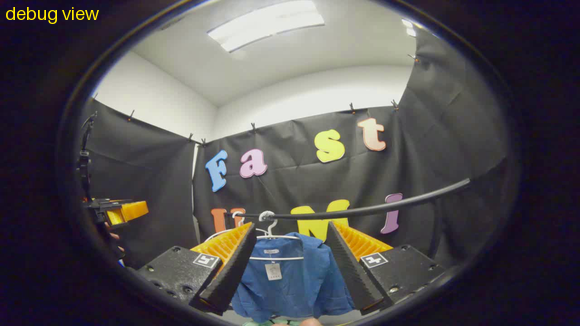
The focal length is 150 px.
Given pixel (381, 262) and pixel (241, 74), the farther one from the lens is pixel (241, 74).
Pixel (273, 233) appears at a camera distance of 821mm.
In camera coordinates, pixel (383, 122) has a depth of 919mm.
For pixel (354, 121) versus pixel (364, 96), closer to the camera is pixel (354, 121).
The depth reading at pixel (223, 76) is 1784mm.
